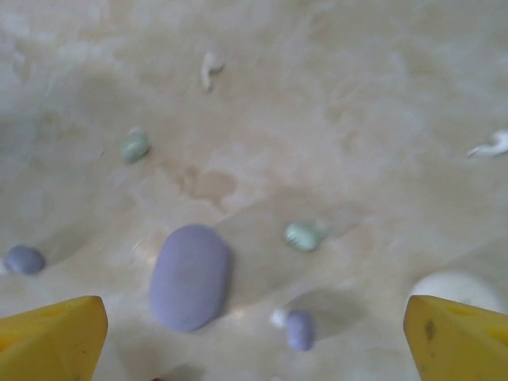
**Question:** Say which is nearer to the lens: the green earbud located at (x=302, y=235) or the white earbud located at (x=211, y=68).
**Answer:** The green earbud.

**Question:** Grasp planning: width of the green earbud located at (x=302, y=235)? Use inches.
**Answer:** ~0.8 in.

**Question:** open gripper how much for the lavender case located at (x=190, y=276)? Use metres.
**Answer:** ~0.045 m.

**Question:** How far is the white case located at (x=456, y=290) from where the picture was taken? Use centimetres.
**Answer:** ~16.7 cm.

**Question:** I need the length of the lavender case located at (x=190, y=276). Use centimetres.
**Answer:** ~6.3 cm.

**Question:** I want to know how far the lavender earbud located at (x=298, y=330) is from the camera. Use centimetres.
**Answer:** ~16.9 cm.

